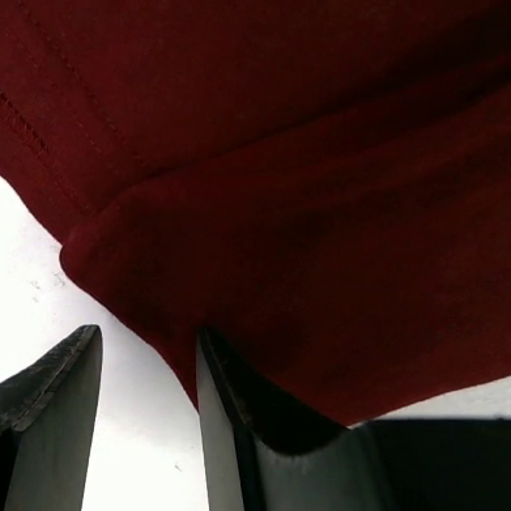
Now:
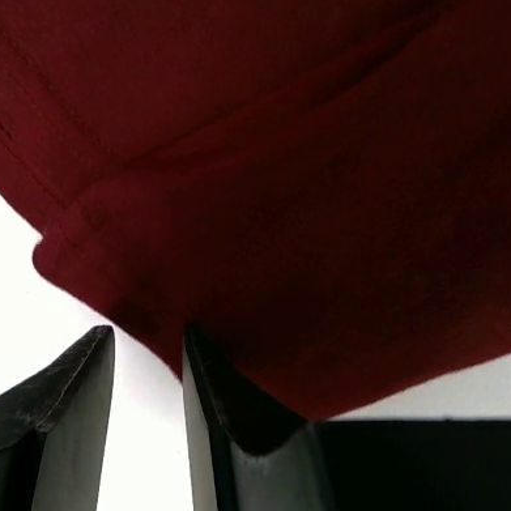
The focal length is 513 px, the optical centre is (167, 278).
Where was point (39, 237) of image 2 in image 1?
[61, 252]
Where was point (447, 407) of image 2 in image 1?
hidden
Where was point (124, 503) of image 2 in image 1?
out of view
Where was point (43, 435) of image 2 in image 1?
on the gripper
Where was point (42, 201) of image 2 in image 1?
[70, 217]
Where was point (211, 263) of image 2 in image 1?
[237, 284]
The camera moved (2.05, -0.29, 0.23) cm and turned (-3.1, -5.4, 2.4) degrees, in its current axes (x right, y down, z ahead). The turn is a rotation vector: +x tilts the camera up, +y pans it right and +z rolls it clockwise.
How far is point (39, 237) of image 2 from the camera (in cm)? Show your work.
In image 1: (61, 252)
Lens distortion: small
With the camera's turn undone = (61, 252) rotated by (3.1, 5.4, -2.4) degrees = (109, 228)
Shift in x = 109 - 39 = 70 px
Pixels from centre = 109 - 167 = -58 px
Depth = (focal length * move right - pixels from centre * move ahead) / shift = (513 * 2.05 - (-58) * 0.23) / 70 = (1051.65 - (-13.34)) / 70 = 1064.99 / 70 = 15.2 cm
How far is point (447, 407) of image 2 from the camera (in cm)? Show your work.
In image 1: hidden, so can't triangulate
Depth by eye: about 13.5 cm
